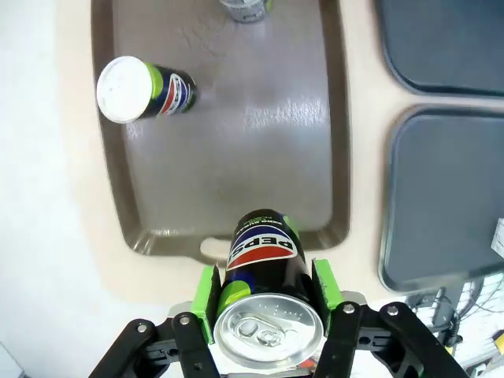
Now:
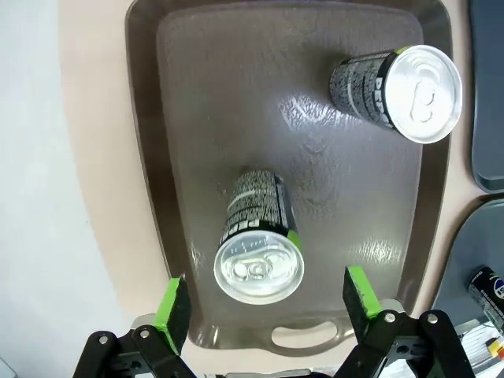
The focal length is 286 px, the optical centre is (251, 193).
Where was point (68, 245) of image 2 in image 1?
[46, 157]
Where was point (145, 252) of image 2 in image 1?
[97, 154]
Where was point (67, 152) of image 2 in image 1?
[54, 78]
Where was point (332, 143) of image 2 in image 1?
[234, 46]
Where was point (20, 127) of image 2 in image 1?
[26, 66]
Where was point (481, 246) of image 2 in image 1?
[432, 164]
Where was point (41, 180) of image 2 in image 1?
[34, 104]
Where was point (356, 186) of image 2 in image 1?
[260, 81]
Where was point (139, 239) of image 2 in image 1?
[94, 141]
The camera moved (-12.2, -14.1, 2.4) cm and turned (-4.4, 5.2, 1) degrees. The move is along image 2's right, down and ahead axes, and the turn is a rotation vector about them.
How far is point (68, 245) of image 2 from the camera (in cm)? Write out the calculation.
Same point in image 1: (46, 157)
Lens distortion: too large to triangulate
Depth ≈ 30.3 cm
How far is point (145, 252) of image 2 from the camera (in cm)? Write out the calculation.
Same point in image 1: (97, 154)
Lens distortion: too large to triangulate
Depth ≈ 29.9 cm
